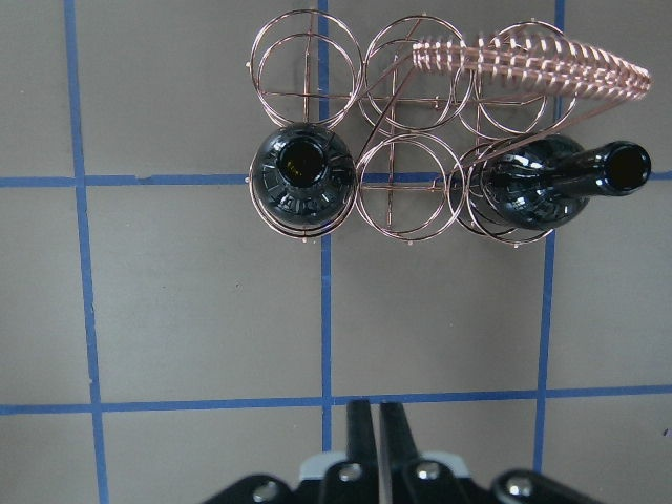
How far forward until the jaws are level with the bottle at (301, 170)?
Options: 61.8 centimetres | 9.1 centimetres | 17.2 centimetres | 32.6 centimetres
9.1 centimetres
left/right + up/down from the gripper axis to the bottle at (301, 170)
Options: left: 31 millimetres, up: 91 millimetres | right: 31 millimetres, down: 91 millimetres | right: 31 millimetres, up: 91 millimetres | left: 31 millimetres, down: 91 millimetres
left: 31 millimetres, up: 91 millimetres
